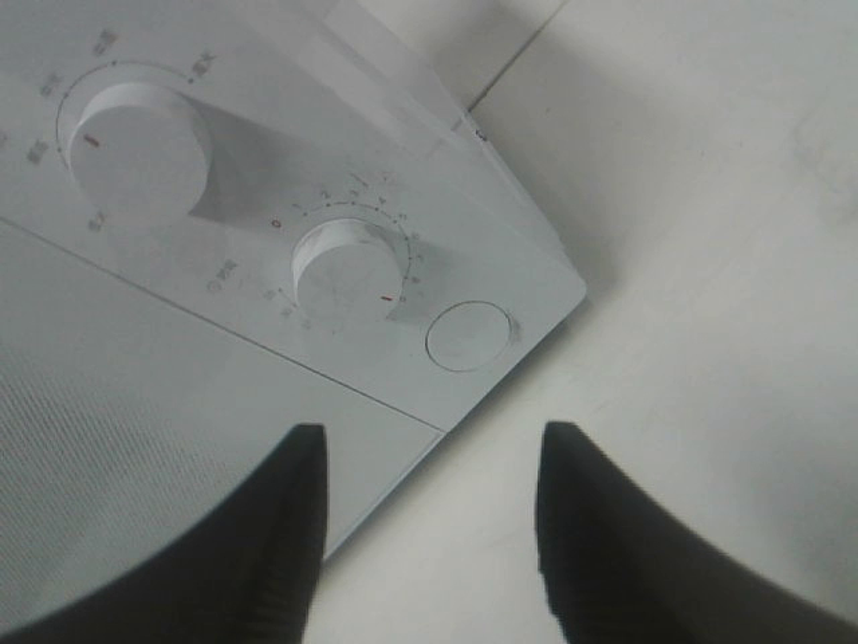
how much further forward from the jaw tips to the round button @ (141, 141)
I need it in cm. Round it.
about 9 cm
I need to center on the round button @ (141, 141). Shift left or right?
left
